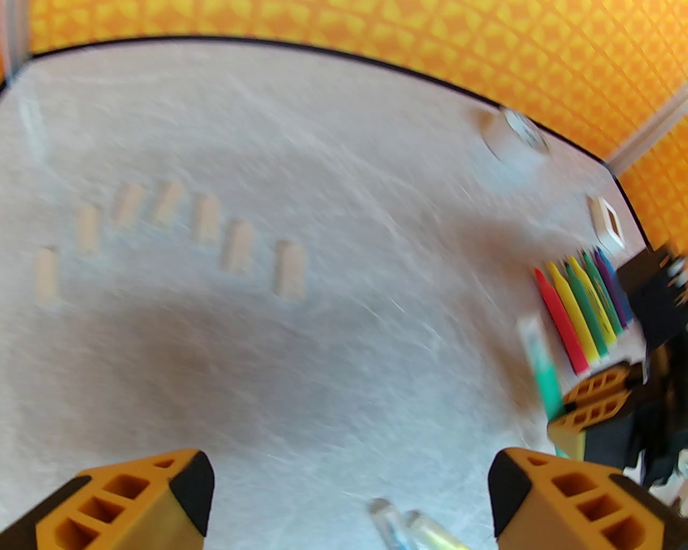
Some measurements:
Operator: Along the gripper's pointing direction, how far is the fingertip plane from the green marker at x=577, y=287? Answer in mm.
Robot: 229 mm
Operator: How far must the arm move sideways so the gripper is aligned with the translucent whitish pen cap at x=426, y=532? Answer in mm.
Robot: right: 61 mm
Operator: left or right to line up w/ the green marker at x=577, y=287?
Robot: right
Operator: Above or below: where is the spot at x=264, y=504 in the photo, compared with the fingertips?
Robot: below
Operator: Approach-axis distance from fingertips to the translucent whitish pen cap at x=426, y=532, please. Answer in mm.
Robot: 32 mm
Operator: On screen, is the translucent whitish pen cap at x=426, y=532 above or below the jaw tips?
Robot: below
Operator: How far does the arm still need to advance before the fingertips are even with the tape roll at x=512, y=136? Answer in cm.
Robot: 34.4 cm
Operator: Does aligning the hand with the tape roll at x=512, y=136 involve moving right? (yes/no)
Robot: yes
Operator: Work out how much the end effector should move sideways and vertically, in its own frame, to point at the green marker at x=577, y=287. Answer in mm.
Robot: right: 276 mm; down: 70 mm
